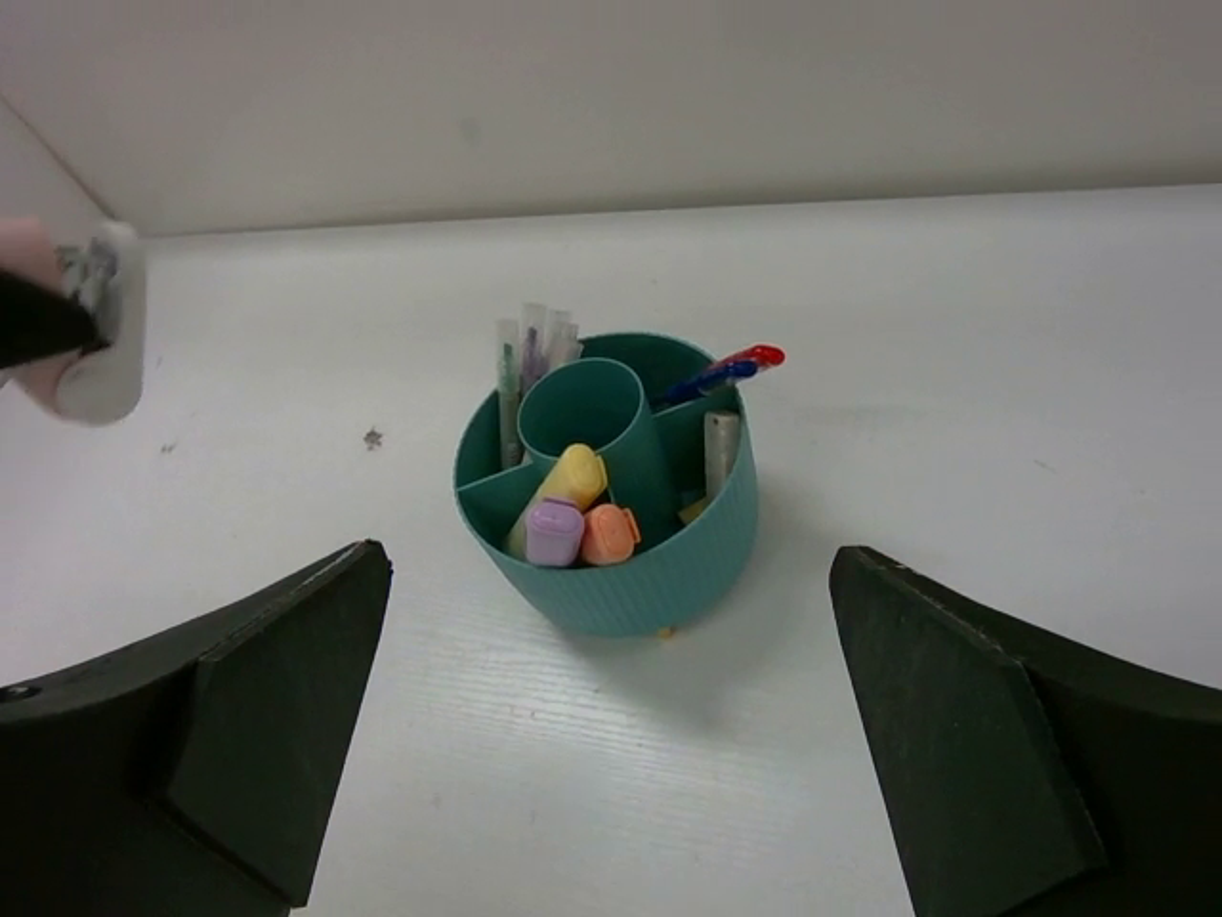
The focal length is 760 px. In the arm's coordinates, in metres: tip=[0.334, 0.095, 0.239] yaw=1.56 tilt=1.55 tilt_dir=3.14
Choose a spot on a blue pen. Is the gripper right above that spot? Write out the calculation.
Blue pen: at (722, 373)
Where the gripper would land: (749, 840)
Error right in the picture ≈ 0.020 m, after correcting for the viewing angle (in raw pixels, the point is left of the landing spot)
Error up in the picture ≈ 0.167 m
Picture right, in the arm's axes = (cos(yaw), sin(yaw)) = (cos(1.56), sin(1.56)) = (0.011, 1.000)
Picture up, in the arm's axes = (-sin(yaw), cos(yaw)) = (-1.000, 0.011)
Move = error right × picture right + error up × picture up = 0.020 × (0.011, 1.000) + 0.167 × (-1.000, 0.011) = (-0.167, 0.022) m
Goal = tip + move = (0.334, 0.095) + (-0.167, 0.022) = (0.167, 0.117) m
Distance to move = √((-0.167)² + 0.022²) = 0.168 m
Lined up (within 0.02 m)? 0.168 ≥ 0.02, so no
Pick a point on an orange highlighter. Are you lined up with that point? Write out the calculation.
Orange highlighter: at (613, 535)
Where the gripper would land: (749, 840)
Error right in the picture ≈ -0.029 m
Error up in the picture ≈ 0.085 m
Picture right, in the arm's axes = (cos(yaw), sin(yaw)) = (cos(1.56), sin(1.56)) = (0.011, 1.000)
Picture up, in the arm's axes = (-sin(yaw), cos(yaw)) = (-1.000, 0.011)
Move = error right × picture right + error up × picture up = -0.029 × (0.011, 1.000) + 0.085 × (-1.000, 0.011) = (-0.085, -0.028) m
Goal = tip + move = (0.334, 0.095) + (-0.085, -0.028) = (0.249, 0.067) m
Distance to move = √((-0.085)² + (-0.028)²) = 0.089 m
Lined up (within 0.02 m)? 0.089 ≥ 0.02, so no
